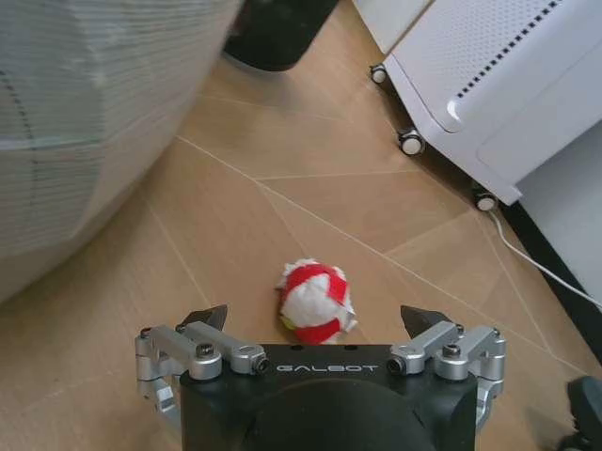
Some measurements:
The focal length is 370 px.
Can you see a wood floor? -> Yes
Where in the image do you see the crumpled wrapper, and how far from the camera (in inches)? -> <315, 301>, 10.8 in
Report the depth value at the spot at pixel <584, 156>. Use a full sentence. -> Measured from the camera, the spot at pixel <584, 156> is 39.6 in away.
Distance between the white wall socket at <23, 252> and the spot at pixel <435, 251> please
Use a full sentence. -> This photo doesn't show any white wall socket.
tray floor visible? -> No
